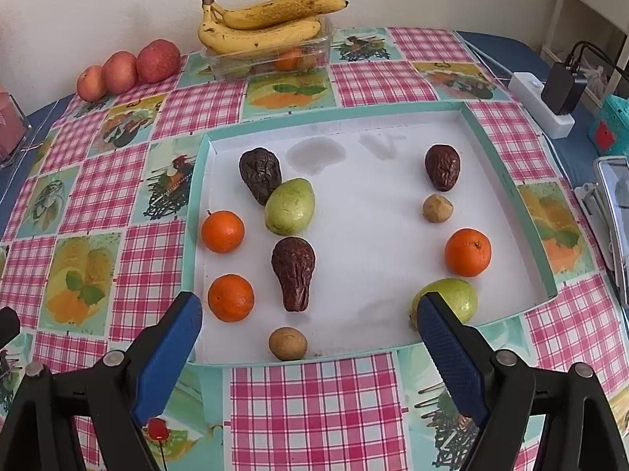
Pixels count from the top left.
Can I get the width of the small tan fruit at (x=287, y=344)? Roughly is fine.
Somewhere near 0.03 m.
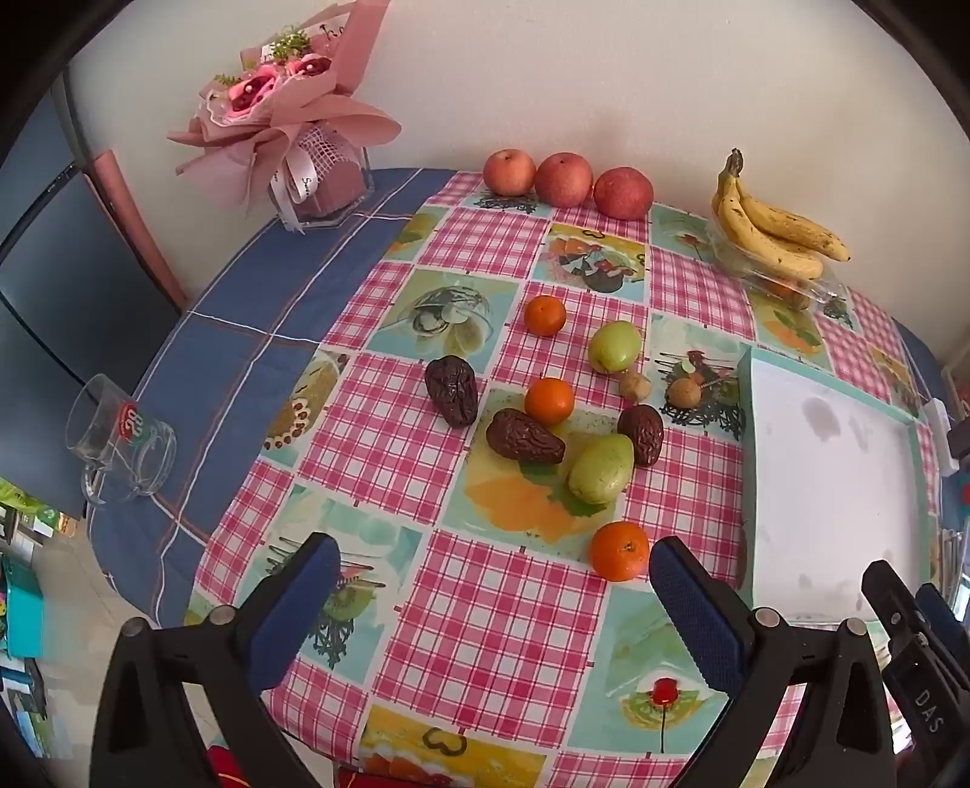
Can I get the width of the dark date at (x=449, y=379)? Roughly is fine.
Somewhere near 0.03 m.
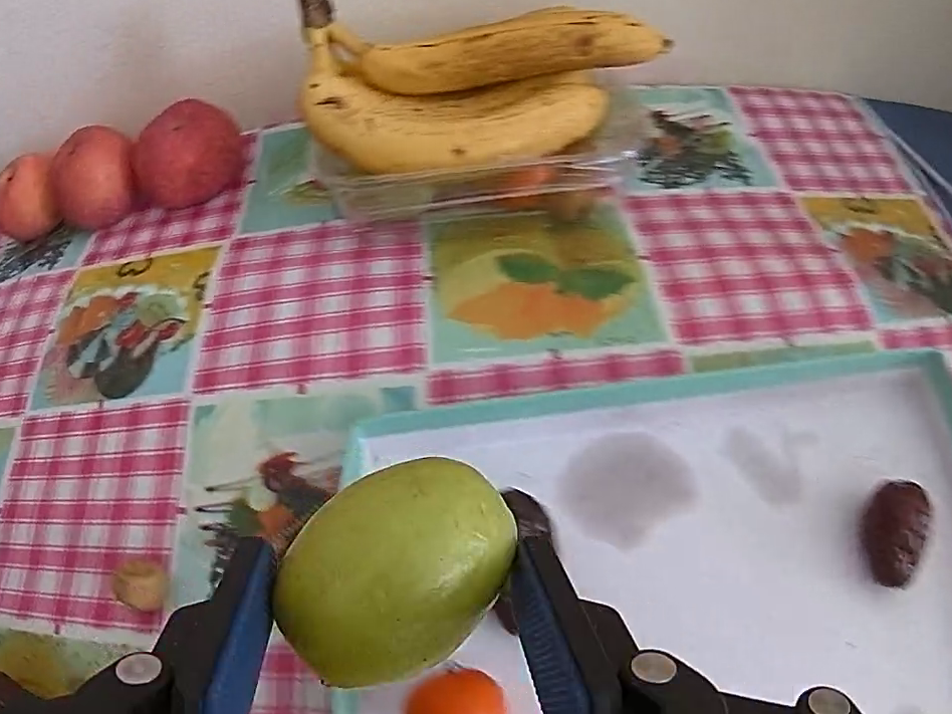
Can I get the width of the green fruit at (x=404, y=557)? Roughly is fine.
Somewhere near 0.05 m.
